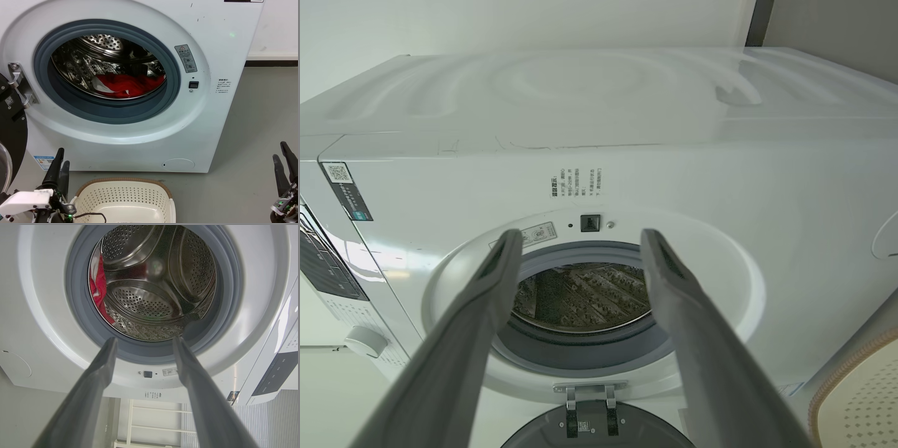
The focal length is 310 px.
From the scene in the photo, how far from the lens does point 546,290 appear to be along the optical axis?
790 millimetres

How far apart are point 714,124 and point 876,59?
0.413 m

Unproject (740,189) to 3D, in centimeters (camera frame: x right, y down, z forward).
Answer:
(13.6, -3.4, 30.6)

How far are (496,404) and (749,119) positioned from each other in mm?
635

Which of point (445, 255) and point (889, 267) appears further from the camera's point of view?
point (889, 267)

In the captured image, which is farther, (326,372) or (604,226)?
(326,372)

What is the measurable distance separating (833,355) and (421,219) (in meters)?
0.726

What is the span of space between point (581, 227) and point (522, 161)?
10.9 cm

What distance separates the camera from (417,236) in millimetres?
301

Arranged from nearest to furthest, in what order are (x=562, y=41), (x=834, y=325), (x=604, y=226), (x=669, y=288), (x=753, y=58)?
(x=669, y=288) → (x=604, y=226) → (x=834, y=325) → (x=753, y=58) → (x=562, y=41)

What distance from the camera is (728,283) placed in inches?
17.00

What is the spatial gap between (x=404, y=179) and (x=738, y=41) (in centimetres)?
83.4

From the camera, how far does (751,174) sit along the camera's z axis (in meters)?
0.297

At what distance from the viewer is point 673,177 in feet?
0.948

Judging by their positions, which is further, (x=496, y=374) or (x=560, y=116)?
(x=496, y=374)

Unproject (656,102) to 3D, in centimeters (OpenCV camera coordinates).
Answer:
(6.5, -14.1, 35.8)

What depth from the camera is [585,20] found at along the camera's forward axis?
69.5 centimetres

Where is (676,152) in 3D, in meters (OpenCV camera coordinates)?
(0.068, -0.064, 0.274)

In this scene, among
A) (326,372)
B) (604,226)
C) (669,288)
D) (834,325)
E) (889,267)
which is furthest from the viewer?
(326,372)

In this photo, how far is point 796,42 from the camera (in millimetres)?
658

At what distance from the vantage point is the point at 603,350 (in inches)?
23.33

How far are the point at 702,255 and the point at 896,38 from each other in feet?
1.479

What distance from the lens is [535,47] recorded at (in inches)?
27.92
